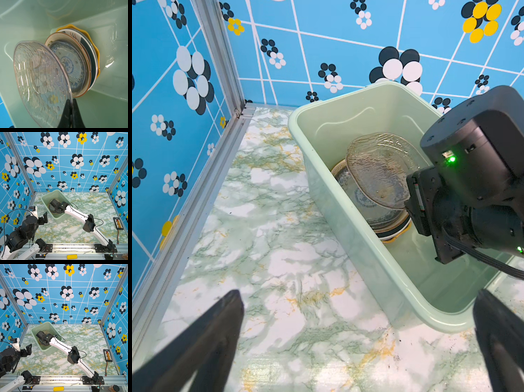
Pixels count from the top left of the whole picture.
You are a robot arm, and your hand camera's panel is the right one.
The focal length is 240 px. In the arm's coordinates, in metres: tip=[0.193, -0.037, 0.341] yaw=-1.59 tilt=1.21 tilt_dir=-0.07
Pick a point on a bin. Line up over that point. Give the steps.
Bin: at (333, 123)
Going straight down, the gripper lands at: (323, 371)
Error right in the picture ~ -0.015 m (as if seen from straight overhead; perspective puts the point's pixel right of the landing spot)
Error up in the picture ~ 0.343 m
Picture right, in the arm's axes = (cos(yaw), sin(yaw)) = (cos(-1.59), sin(-1.59)) = (-0.019, -1.000)
Picture up, in the arm's axes = (-sin(yaw), cos(yaw)) = (1.000, -0.019)
Move = error right * picture right + error up * picture up = -0.015 * (-0.019, -1.000) + 0.343 * (1.000, -0.019) = (0.343, 0.008) m
Goal = tip + move = (0.193, -0.037) + (0.343, 0.008) = (0.536, -0.029) m
Length of the move = sqrt(0.343**2 + 0.008**2) = 0.343 m
Lined up already (within 0.02 m)? 0.343 >= 0.02, so no
